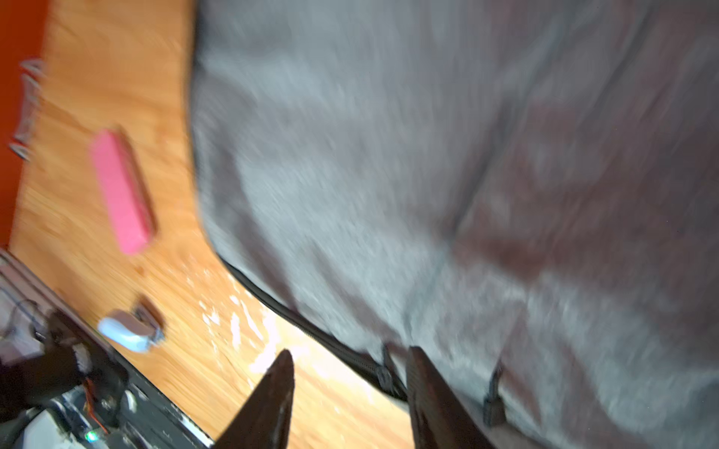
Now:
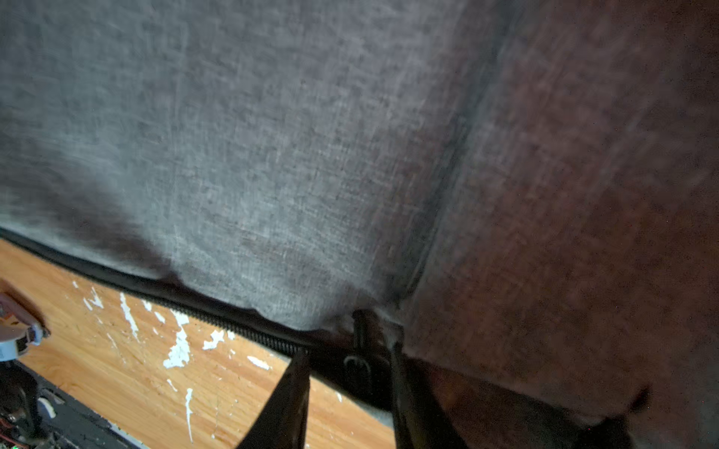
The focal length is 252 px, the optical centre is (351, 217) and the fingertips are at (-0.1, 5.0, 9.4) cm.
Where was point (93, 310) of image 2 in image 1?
[208, 323]
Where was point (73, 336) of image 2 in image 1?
[184, 341]
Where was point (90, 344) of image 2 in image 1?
[195, 348]
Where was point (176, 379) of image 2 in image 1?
[255, 380]
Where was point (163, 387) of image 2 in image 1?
[243, 386]
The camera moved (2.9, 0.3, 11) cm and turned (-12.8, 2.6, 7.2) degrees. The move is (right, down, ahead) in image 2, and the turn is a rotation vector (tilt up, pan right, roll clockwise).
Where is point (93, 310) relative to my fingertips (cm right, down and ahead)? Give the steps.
Same point in image 1: (208, 323)
Lens distortion: small
Without the rotation = (208, 323) rotated by (12.8, -2.6, -7.2) degrees = (214, 280)
Shift in x = 214 − 93 = 121 px
Pixels from centre = 214 − 351 = -137 px
Depth = (focal length × move right − pixels from centre × move ahead) / shift = (252 × 2.9 − (-137) × 11) / 121 = (730.8 − (-1507)) / 121 = 2237.8 / 121 = 18.5 cm
Right of the camera ≈ -19.0 cm
Down from the camera ≈ 6.5 cm
From the fingertips = (right, down, depth) − fingertips = (-19.0, 6.5, 18.5) − (-0.1, 5.0, 9.4) = (-18.9, 1.5, 9.1) cm
Would closing now pinch that exact spot? no
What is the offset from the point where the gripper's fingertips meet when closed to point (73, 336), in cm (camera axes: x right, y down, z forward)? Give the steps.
Same point in image 1: (184, 341)
Lens distortion: small
Without the rotation = (184, 341) rotated by (12.8, -2.6, -7.2) degrees = (195, 298)
Shift in x = 195 − 73 = 122 px
Pixels from centre = 195 − 351 = -156 px
Depth = (focal length × move right − pixels from centre × move ahead) / shift = (252 × 2.9 − (-156) × 11) / 122 = (730.8 − (-1716)) / 122 = 2446.8 / 122 = 20.1 cm
Right of the camera ≈ -22.3 cm
Down from the camera ≈ 9.0 cm
From the fingertips = (right, down, depth) − fingertips = (-22.3, 9.0, 20.1) − (-0.1, 5.0, 9.4) = (-22.2, 4.0, 10.7) cm
Would closing now pinch that exact spot? no
